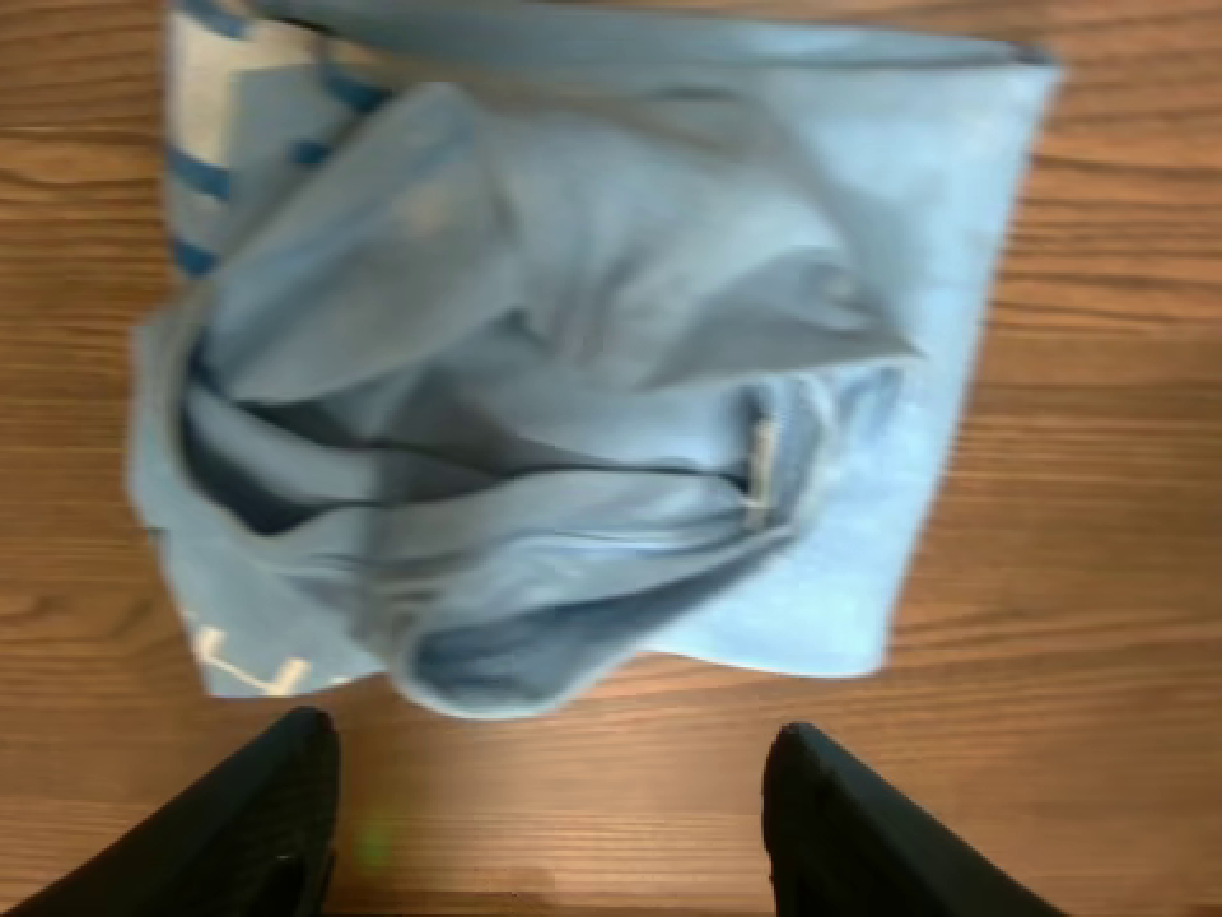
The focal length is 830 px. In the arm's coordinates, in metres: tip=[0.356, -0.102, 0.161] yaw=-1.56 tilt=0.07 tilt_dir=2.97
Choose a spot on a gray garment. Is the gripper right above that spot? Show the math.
Gray garment: pixel (551, 373)
Spot straight below the gripper: (562, 344)
Error right in the picture ~ -0.003 m
Error up in the picture ~ -0.011 m
Picture right, in the arm's axes = (cos(yaw), sin(yaw)) = (cos(-1.56), sin(-1.56)) = (0.011, -1.000)
Picture up, in the arm's axes = (-sin(yaw), cos(yaw)) = (1.000, 0.011)
Move = error right * picture right + error up * picture up = -0.003 * (0.011, -1.000) + (-0.011) * (1.000, 0.011) = (-0.011, 0.003) m
New position = tip + move = (0.356, -0.102) + (-0.011, 0.003) = (0.345, -0.099) m
Distance to move = sqrt((-0.011)**2 + 0.003**2) = 0.011 m
Lined up (within 0.02 m)? 0.011 < 0.02, so yes
